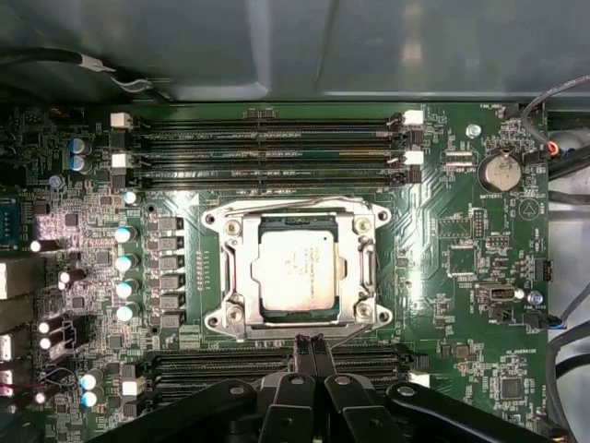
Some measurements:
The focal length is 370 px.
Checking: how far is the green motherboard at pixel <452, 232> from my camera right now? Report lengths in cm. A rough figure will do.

About 21 cm from the camera.

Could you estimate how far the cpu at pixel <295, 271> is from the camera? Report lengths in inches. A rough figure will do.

8 in or so.

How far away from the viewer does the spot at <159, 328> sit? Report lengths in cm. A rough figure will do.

About 20 cm.

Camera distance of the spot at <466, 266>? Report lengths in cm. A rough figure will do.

I'd say 21 cm.

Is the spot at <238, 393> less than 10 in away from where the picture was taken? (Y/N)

Y

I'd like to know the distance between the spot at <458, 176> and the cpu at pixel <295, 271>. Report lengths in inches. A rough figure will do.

About 4 in apart.

